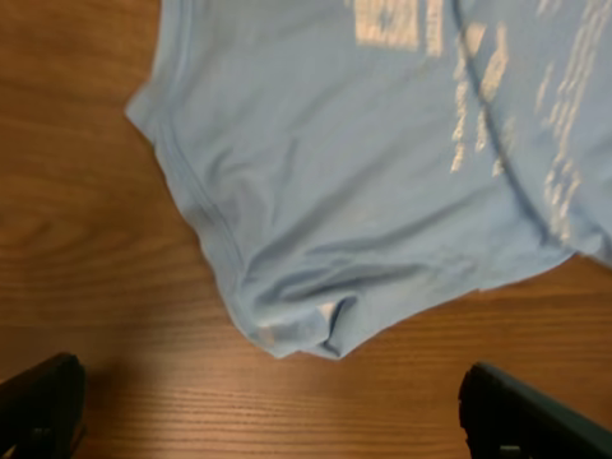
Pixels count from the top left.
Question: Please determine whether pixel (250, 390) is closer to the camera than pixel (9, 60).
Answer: no

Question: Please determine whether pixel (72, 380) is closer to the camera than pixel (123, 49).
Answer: yes

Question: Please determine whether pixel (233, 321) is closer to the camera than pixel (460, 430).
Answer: yes

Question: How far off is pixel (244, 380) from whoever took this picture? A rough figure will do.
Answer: roughly 331 mm

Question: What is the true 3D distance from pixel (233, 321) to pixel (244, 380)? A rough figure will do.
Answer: roughly 52 mm

